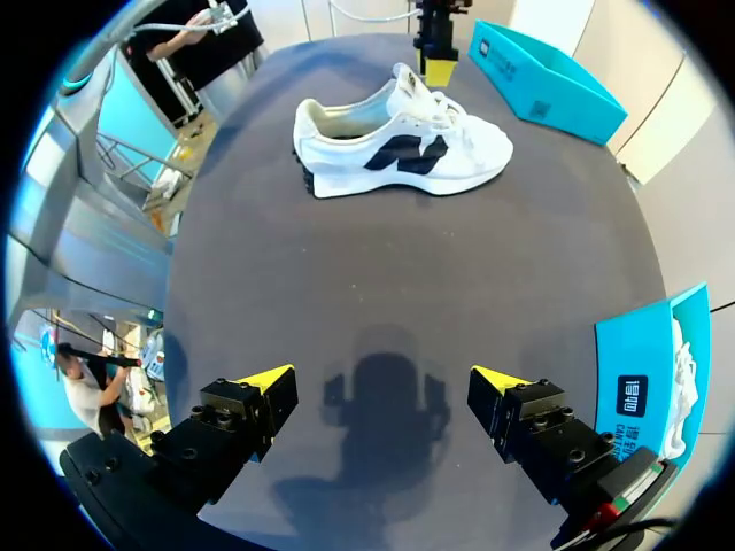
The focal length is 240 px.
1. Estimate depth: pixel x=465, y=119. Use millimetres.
233 millimetres
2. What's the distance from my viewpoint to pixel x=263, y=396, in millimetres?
77 millimetres
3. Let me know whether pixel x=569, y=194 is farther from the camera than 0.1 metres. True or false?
true
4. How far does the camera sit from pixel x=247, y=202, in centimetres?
30.3 centimetres
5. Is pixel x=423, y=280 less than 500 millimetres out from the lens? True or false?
true
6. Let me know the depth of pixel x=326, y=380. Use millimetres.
241 millimetres
